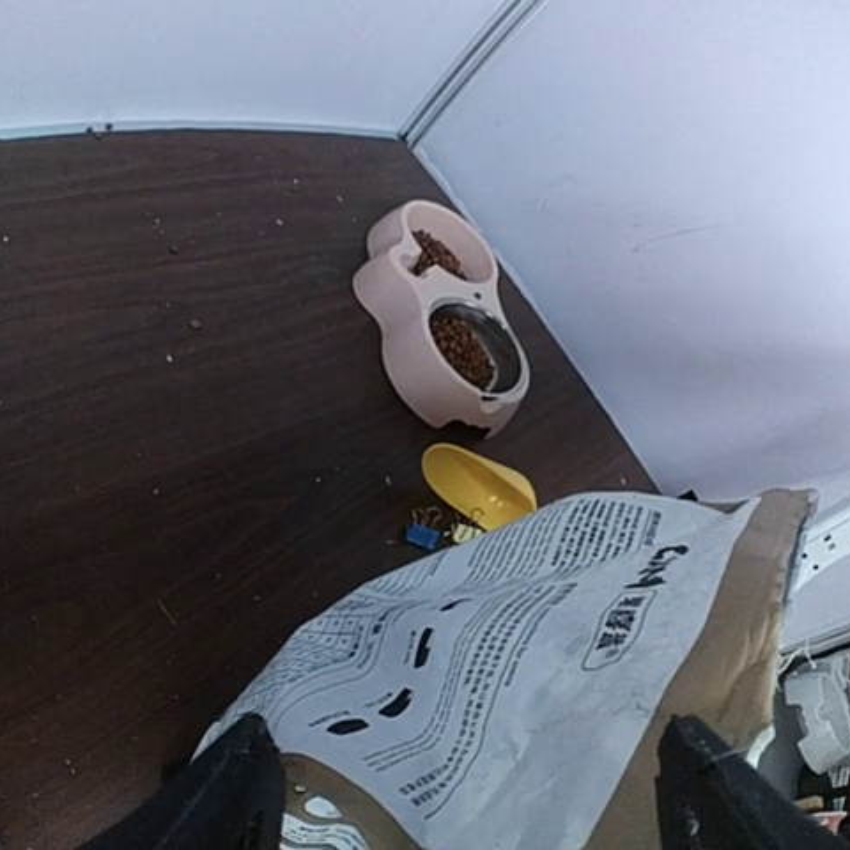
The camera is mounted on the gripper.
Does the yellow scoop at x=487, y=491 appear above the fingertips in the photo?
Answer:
yes
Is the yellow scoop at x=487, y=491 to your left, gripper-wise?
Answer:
no
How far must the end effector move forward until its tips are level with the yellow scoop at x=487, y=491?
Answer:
389 mm
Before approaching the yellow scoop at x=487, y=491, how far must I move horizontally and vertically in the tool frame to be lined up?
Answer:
right by 15 mm, then down by 163 mm
